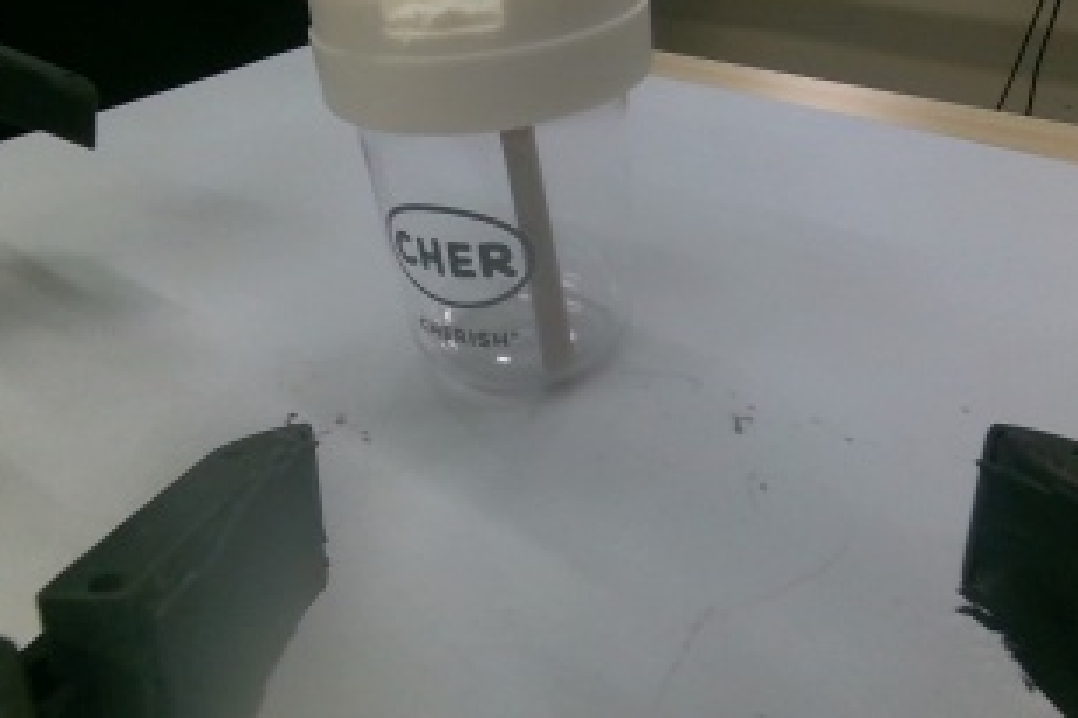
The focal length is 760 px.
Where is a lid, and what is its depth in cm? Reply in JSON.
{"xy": [446, 61], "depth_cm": 15.7}
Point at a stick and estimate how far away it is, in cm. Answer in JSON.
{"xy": [519, 138], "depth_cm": 17.3}
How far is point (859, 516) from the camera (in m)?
0.19
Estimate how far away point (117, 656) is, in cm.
6.0
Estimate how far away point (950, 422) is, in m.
0.21
